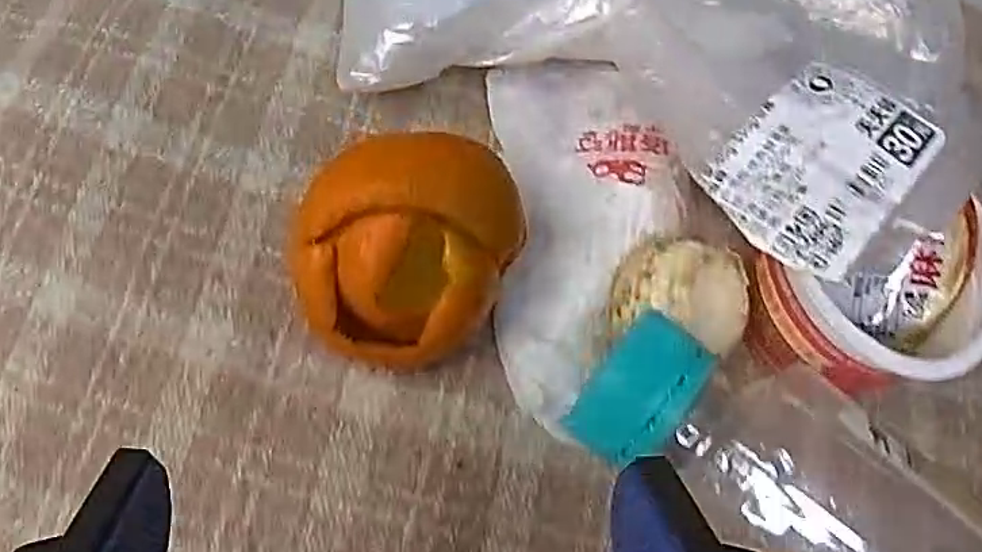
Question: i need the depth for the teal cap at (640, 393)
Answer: Roughly 15.7 cm

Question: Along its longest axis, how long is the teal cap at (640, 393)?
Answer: Roughly 3.1 cm

